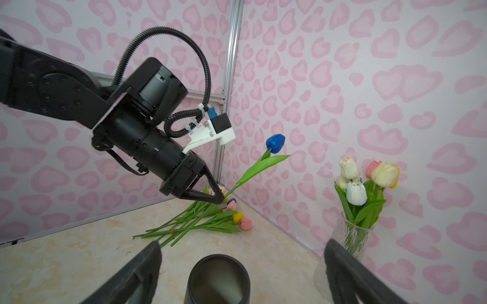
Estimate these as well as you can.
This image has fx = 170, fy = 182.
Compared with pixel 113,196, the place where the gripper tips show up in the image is lower.
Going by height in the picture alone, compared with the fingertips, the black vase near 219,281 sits lower.
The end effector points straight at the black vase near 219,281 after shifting 3 cm left and 16 cm down.
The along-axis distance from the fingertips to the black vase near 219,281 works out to 7 cm.
